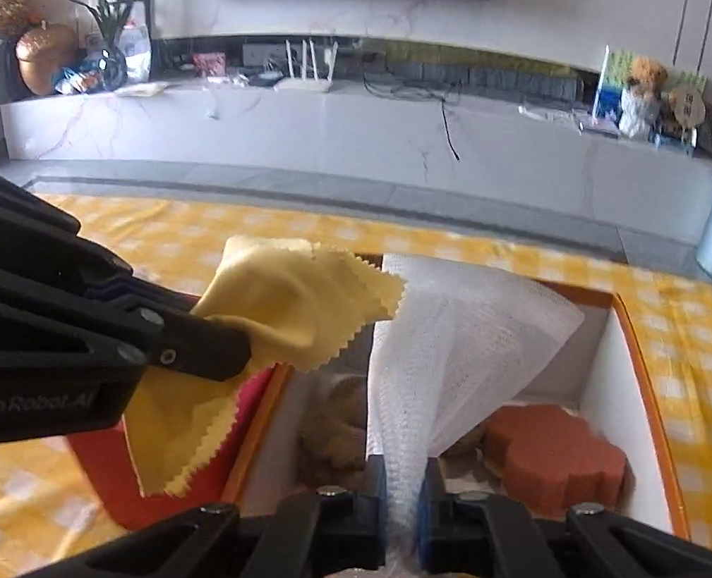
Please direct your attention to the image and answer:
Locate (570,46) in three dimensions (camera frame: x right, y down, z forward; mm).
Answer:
(732, -883, 1637)

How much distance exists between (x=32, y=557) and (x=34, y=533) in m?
0.019

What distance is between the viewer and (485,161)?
1710 millimetres

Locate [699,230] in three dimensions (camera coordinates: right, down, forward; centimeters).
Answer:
(119.2, -23.6, 157.6)

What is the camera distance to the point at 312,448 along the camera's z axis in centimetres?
31.9

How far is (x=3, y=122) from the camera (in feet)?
7.301

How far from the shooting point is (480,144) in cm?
168.3

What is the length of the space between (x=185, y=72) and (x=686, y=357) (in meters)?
2.213

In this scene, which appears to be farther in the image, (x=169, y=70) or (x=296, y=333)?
(x=169, y=70)

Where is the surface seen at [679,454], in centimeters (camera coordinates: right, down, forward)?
(26.5, 13.2, 36.1)

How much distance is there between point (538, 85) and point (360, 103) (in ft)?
2.141

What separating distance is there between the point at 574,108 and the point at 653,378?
5.242 feet

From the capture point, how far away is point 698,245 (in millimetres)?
1535

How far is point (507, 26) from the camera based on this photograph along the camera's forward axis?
1.669 metres

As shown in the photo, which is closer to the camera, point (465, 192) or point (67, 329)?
point (67, 329)

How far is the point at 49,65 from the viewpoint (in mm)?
2049

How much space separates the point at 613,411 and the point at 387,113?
155.6cm

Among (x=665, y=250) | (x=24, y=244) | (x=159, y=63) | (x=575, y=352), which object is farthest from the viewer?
(x=159, y=63)

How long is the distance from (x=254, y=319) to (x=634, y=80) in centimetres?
184.7

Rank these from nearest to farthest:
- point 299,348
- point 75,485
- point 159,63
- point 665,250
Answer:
1. point 299,348
2. point 75,485
3. point 665,250
4. point 159,63

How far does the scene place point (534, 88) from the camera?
1770mm

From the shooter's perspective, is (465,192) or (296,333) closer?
(296,333)

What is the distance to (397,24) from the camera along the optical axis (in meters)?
1.782
